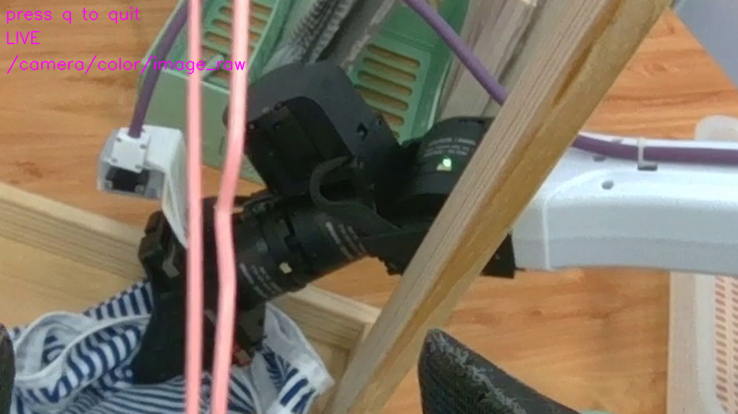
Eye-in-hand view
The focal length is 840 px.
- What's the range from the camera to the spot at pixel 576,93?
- around 300 millimeters
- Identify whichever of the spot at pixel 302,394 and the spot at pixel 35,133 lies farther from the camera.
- the spot at pixel 35,133
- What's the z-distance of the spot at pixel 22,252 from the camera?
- around 618 millimeters
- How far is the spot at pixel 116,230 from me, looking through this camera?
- around 606 millimeters
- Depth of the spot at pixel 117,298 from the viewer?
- around 563 millimeters
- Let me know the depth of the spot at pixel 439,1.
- around 878 millimeters
